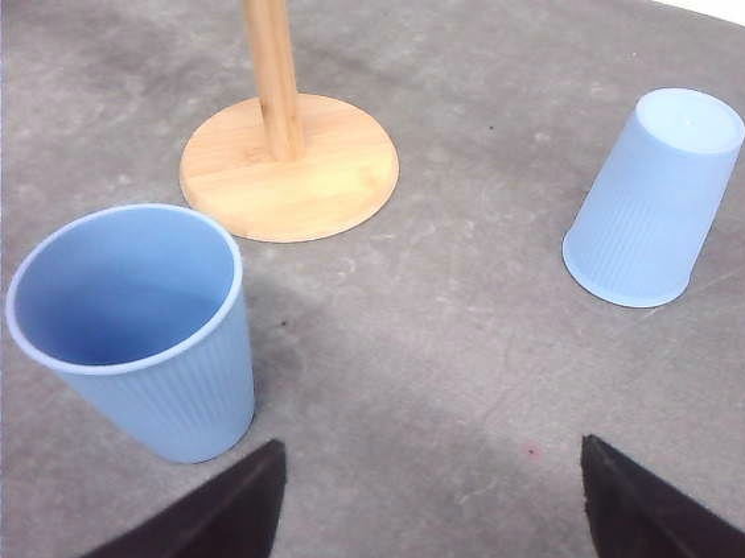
(1) Could you tell me whether the cup located at (134, 331) would fit into a gap 0.072 m wide?
Solution: nope
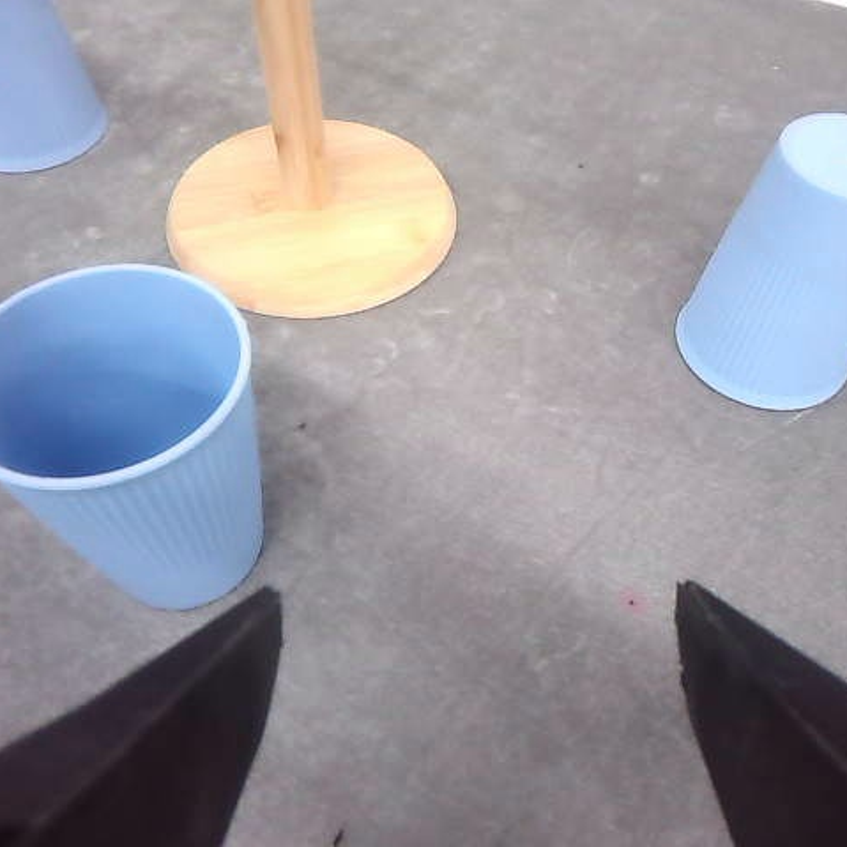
(2) Could you tell me whether the upright cup located at (112, 425) would fit into a gap 0.05 m wide?
Solution: nope
